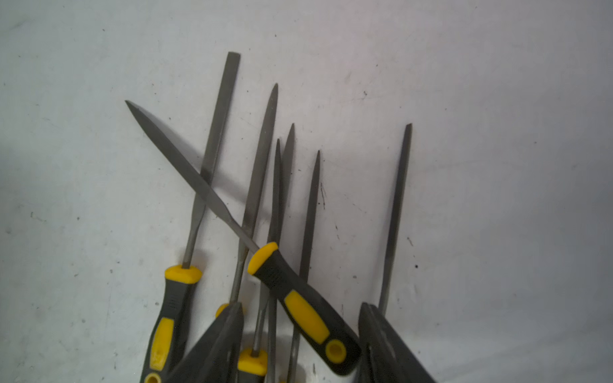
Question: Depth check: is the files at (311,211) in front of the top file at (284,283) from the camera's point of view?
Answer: no

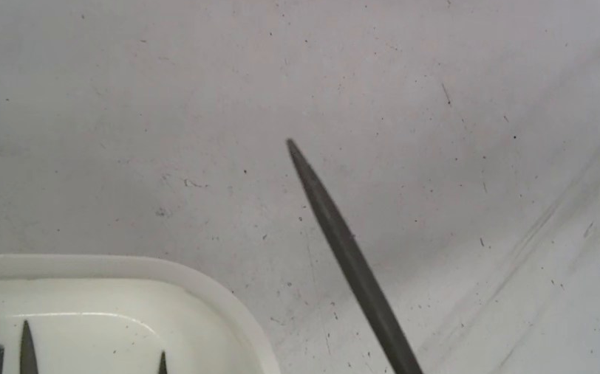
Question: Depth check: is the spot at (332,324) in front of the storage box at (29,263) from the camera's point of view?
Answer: no

